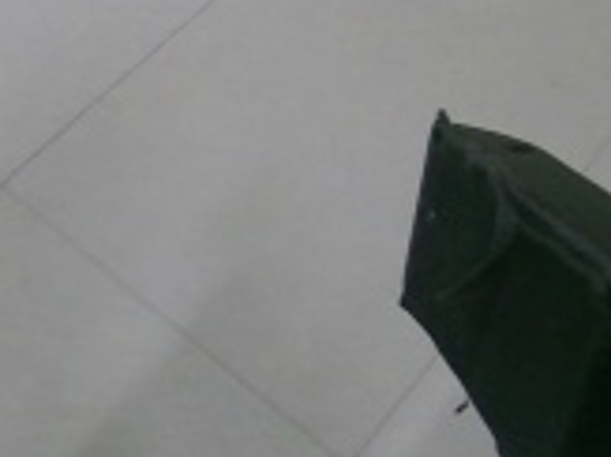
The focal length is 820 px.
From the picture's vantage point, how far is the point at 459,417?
0.516 ft

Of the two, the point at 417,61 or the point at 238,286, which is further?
the point at 417,61

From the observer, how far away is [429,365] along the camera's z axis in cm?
16.2

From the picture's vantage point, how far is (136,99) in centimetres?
18.8

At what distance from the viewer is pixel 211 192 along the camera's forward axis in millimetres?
177

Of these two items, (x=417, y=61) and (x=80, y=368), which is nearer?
(x=80, y=368)

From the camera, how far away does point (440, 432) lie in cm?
15.6

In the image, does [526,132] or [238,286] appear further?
[526,132]

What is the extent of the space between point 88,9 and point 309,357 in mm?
105

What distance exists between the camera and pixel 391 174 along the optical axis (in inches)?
7.21

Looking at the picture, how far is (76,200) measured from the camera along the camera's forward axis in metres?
0.17

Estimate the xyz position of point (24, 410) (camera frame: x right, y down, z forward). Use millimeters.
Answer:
(-53, 35, 147)

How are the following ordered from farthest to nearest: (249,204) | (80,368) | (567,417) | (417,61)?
(417,61) > (249,204) > (80,368) > (567,417)

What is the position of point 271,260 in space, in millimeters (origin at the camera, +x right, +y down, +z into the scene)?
(-8, 7, 170)

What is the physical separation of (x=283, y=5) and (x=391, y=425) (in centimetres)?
10.6

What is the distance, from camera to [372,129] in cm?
18.9

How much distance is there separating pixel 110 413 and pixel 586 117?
0.395ft

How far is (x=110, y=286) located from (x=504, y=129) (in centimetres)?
9.2

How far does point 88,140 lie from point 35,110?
0.02 m

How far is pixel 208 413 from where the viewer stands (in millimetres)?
152

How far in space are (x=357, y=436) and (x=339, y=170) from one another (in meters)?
0.06

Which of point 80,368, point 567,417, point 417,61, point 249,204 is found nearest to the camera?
point 567,417

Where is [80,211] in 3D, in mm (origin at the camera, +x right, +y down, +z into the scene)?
(-49, -4, 171)
